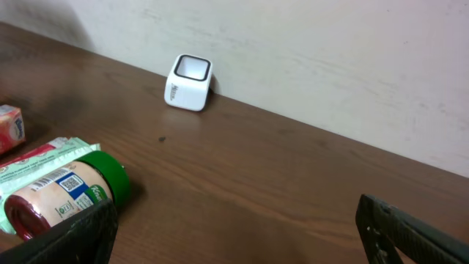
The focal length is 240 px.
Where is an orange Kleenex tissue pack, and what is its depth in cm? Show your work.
Location: (12, 125)
Edges: (12, 106), (12, 147)
Apparent span = 147 - 106 = 41 px
True span: about 5.2 cm
Distance from the camera = focal length * true span / apparent span = 240 * 5.2 / 41 = 30.4 cm
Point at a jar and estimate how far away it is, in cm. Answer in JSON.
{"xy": [90, 180], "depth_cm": 22.1}
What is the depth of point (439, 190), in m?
0.480
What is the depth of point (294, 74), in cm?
55.2
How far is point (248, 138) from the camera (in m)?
0.471
